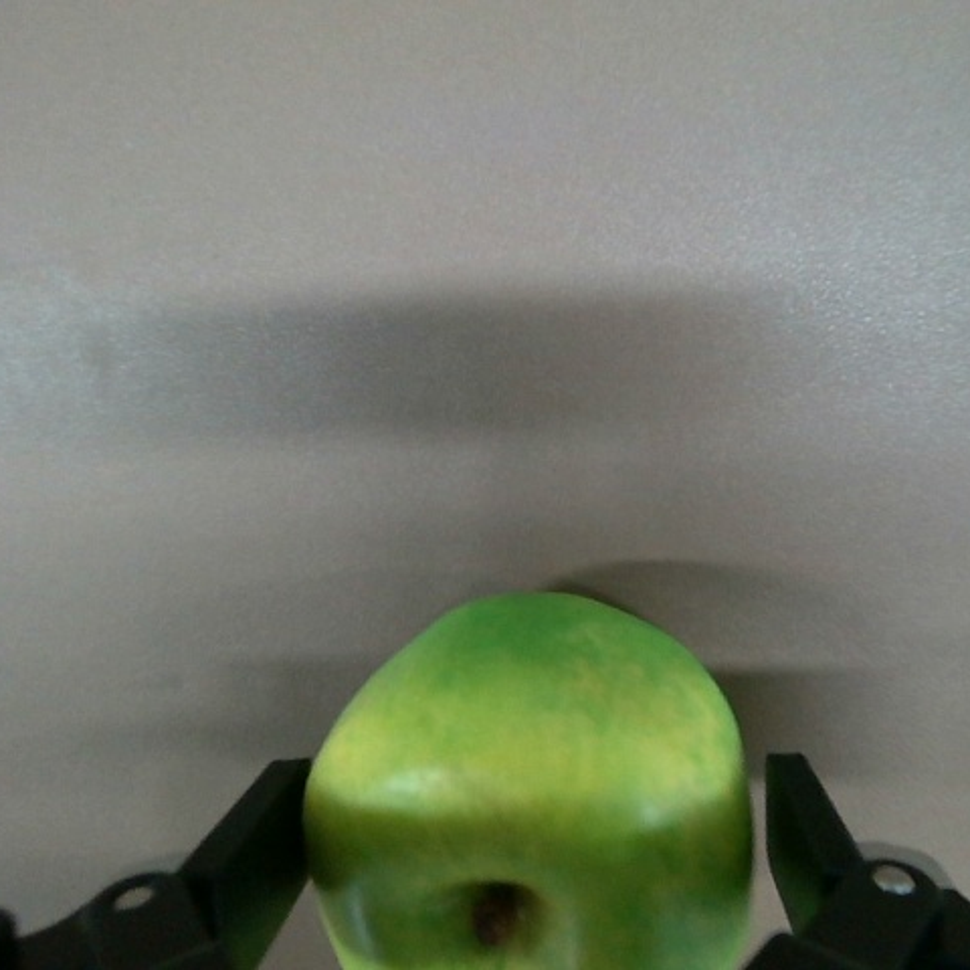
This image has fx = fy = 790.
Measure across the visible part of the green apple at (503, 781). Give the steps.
True size ≈ 7.2 cm
Edges: (310, 781), (746, 781)
Size in the image = 746 - 310 = 436 px
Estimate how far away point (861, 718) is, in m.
0.18
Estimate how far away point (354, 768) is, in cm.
12.1
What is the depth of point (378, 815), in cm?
11.7
